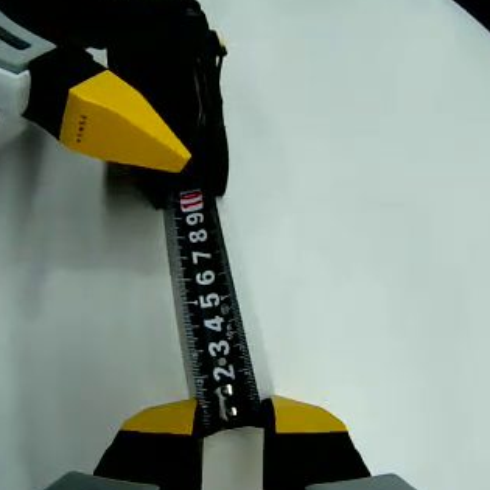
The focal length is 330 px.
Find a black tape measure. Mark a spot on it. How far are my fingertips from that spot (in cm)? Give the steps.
Where the fingertips would meet: at (241, 386), depth: about 12.5 cm
Black tape measure: at (210, 325), depth: about 11.5 cm
Forward = object depth - fingertip depth = 11.5 - 12.5 = -1.0 cm
Right of the fingertips: about -1.2 cm
Down from the fingertips: about -2.9 cm
Straight-line distance = sqrt(forward^2 + right^2 + down^2) = sqrt((-1.0)^2 + (-1.2)^2 + (-2.9)^2) = 3.3 cm
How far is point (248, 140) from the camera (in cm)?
17.8
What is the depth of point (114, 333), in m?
0.138
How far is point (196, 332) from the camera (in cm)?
11.5
